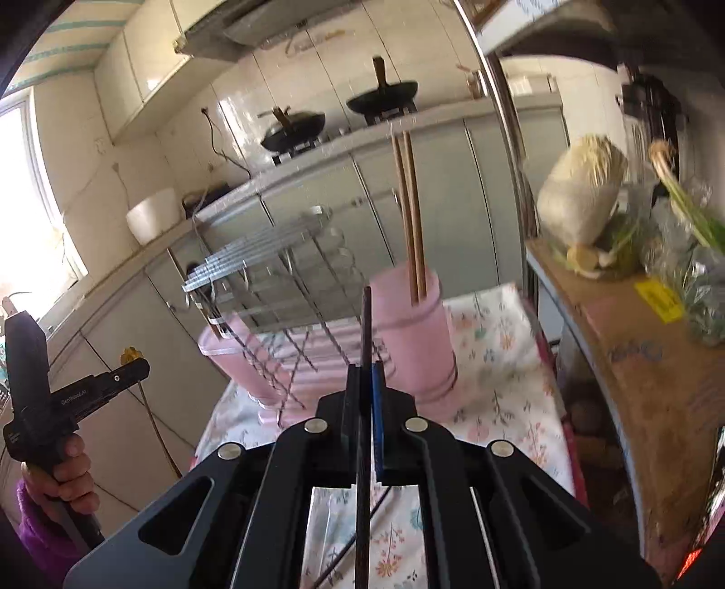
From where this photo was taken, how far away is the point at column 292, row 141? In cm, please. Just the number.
105.8
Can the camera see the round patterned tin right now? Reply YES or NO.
NO
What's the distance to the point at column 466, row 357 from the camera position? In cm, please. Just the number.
33.7
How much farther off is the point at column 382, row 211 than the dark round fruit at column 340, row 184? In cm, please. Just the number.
no dark round fruit visible
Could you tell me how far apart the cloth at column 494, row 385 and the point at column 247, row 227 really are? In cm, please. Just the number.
109.2
